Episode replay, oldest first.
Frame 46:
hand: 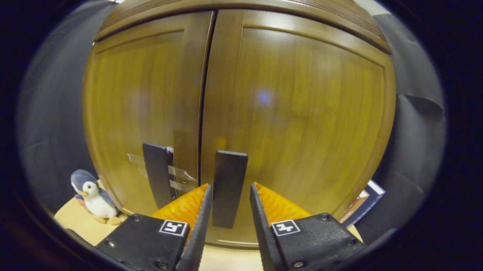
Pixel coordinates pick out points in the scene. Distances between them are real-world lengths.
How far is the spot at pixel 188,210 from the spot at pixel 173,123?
111 millimetres

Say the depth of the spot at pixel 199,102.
147 millimetres

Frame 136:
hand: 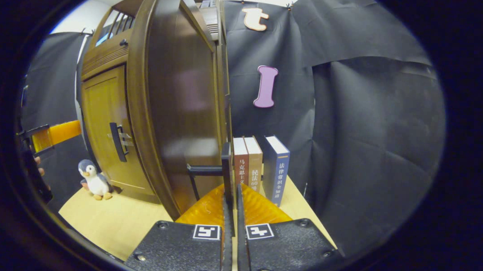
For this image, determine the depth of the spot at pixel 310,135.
1033 millimetres

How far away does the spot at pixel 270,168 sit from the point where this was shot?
493 millimetres

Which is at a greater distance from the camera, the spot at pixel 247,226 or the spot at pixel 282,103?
the spot at pixel 282,103

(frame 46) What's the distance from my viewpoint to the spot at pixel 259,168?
172 millimetres

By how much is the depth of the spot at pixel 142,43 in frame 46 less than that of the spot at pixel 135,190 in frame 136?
313 millimetres

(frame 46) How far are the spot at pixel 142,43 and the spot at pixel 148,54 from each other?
29 millimetres

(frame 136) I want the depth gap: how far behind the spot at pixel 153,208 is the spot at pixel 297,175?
718 millimetres

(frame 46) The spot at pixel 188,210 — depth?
94 millimetres

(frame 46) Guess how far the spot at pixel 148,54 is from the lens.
125 millimetres

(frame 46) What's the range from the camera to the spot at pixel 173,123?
156 millimetres

